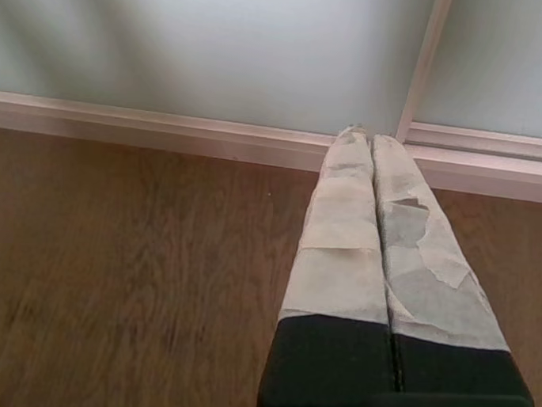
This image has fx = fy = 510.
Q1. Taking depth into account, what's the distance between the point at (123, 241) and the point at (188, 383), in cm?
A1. Roughly 22.6 centimetres

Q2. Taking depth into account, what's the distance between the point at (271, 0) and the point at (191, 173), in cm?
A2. Roughly 36.7 centimetres

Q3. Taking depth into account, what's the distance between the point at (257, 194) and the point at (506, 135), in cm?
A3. Roughly 37.1 centimetres

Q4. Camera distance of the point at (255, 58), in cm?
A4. Roughly 59.7 centimetres

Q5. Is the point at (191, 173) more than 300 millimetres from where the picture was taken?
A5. Yes

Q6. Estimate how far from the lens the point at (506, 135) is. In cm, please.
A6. Roughly 64.3 centimetres

